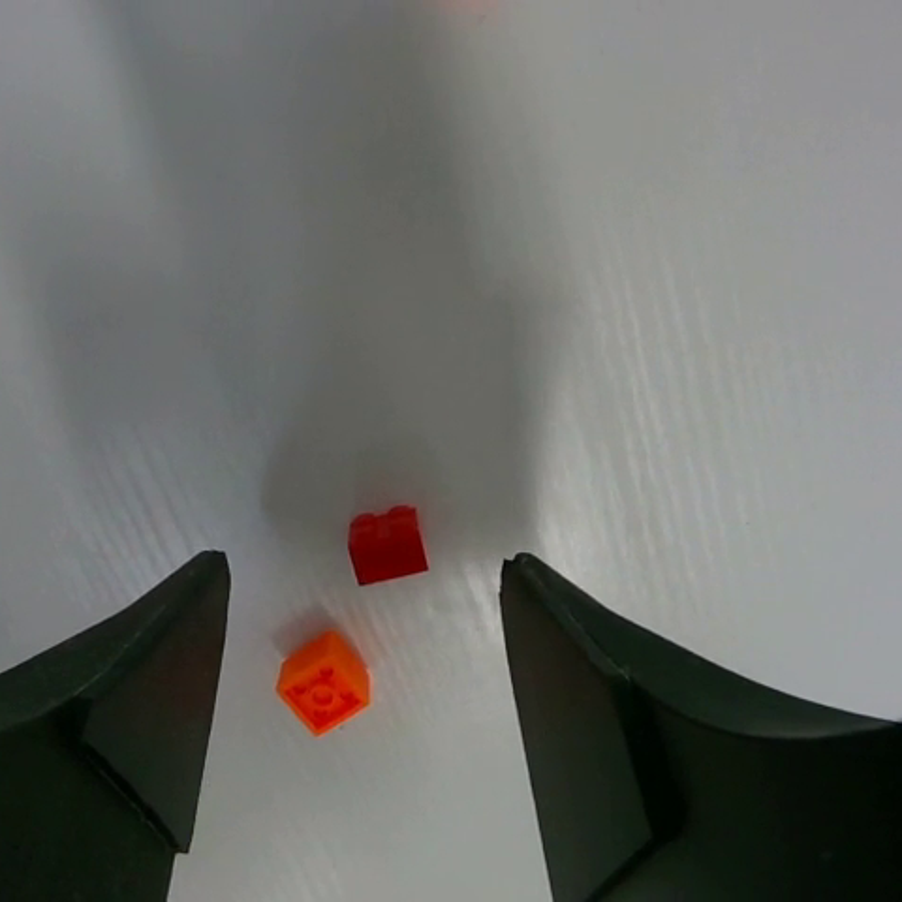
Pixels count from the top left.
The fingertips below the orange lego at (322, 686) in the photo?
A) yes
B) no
B) no
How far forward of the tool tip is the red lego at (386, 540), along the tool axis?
1.3 centimeters
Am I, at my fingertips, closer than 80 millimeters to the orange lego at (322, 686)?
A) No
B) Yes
B) Yes
